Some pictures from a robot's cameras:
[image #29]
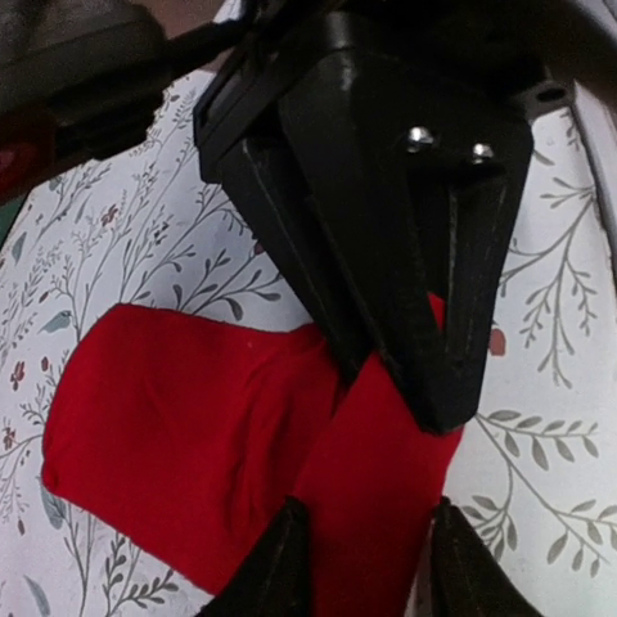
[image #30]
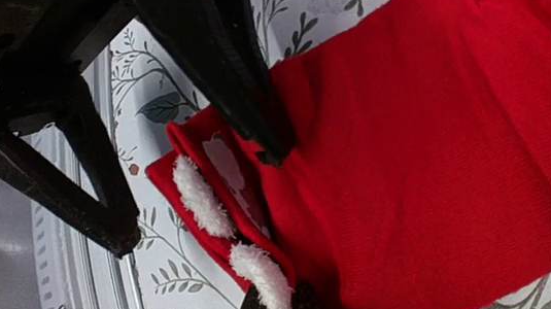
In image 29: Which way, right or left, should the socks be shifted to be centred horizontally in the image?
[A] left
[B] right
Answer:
[B] right
